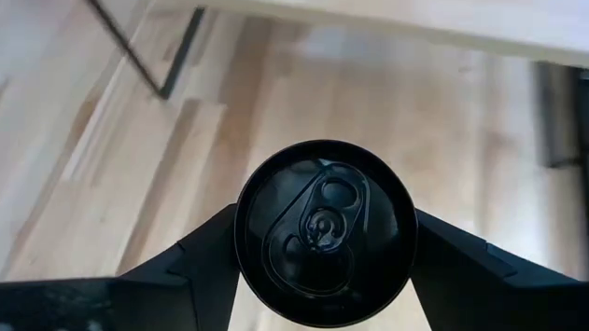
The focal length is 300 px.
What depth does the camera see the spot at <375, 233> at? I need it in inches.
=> In camera coordinates, the spot at <375, 233> has a depth of 3.6 in.
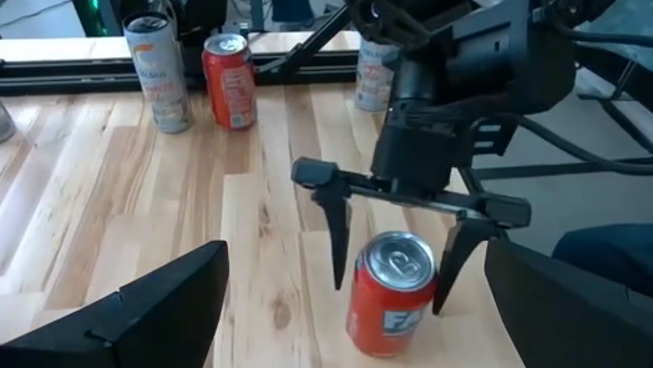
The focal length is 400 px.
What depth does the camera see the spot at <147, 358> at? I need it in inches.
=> In camera coordinates, the spot at <147, 358> has a depth of 2.6 in.
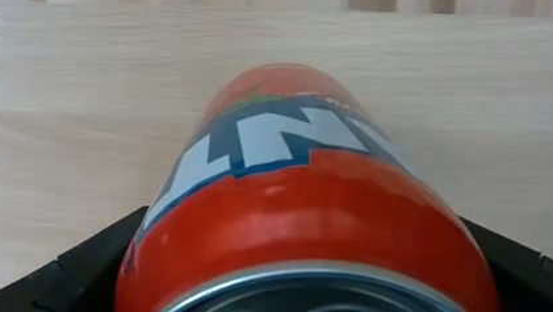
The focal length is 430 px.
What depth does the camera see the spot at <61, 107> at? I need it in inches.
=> In camera coordinates, the spot at <61, 107> has a depth of 7.3 in.
